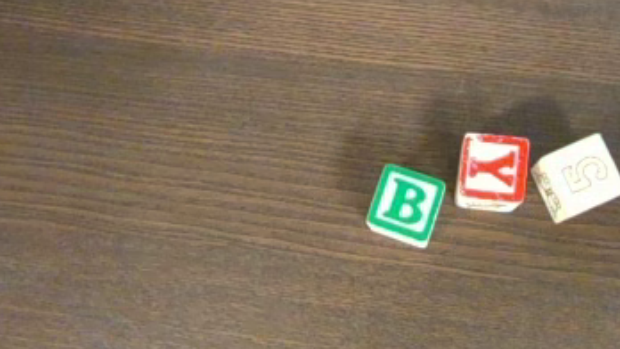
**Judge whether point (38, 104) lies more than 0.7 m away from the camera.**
No.

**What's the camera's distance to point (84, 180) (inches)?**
That's 13.0 in.

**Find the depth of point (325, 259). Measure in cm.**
Looks like 29.6 cm.

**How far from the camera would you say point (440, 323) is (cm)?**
Point (440, 323) sits about 27.8 cm away.

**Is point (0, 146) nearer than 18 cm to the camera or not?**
No.

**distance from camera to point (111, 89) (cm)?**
33.9 cm or so.

